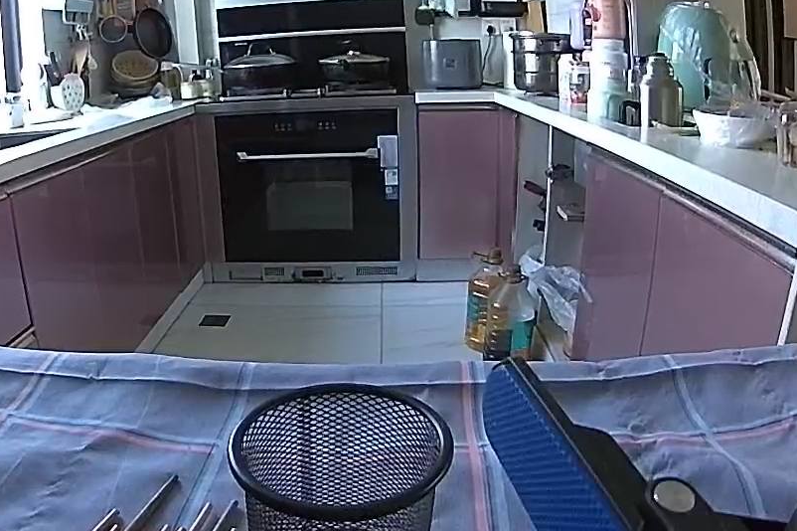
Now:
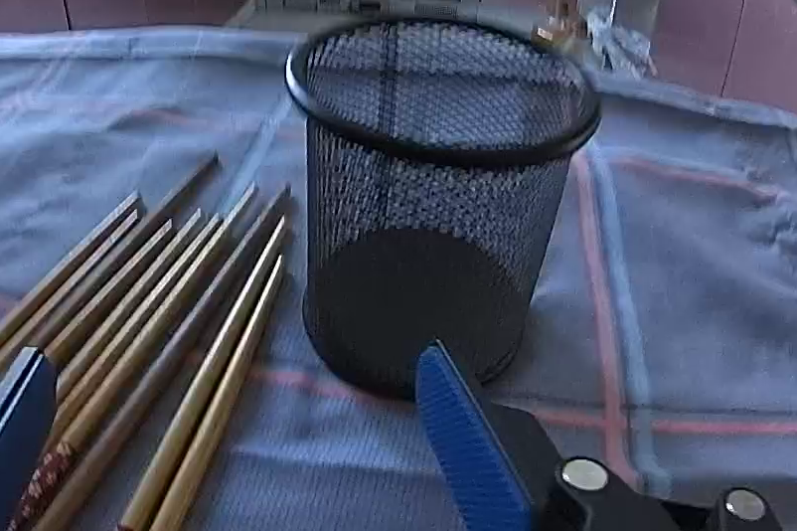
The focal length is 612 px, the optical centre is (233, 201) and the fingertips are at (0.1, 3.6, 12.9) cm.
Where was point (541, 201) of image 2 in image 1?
[420, 519]
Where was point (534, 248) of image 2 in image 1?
out of view
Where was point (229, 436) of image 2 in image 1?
out of view
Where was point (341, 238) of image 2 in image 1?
out of view
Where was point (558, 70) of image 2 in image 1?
[426, 424]
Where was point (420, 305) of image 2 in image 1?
out of view
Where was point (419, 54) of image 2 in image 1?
[328, 423]
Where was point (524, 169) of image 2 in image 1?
[405, 508]
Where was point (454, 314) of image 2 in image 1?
out of view
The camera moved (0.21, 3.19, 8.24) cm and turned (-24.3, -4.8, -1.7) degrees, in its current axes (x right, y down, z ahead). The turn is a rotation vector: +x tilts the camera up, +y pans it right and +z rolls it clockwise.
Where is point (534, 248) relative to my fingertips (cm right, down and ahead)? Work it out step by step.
In image 1: out of view, so can't triangulate
Estimated depth: about 15.4 cm
Right of the camera: about 8.3 cm
Down from the camera: about 1.3 cm
From the fingertips = (right, down, depth) - fingertips = (8.3, 1.3, 15.4) - (0.1, 3.6, 12.9) = (8.2, -2.3, 2.5) cm
Between the fingers? no
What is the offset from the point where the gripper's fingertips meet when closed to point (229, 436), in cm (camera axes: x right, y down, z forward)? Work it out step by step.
In image 1: out of view, so can't triangulate
Estimated depth: about 17.8 cm
Right of the camera: about -0.1 cm
Down from the camera: about 7.2 cm
From the fingertips = (right, down, depth) - fingertips = (-0.1, 7.2, 17.8) - (0.1, 3.6, 12.9) = (-0.2, 3.6, 4.9) cm
Between the fingers? no
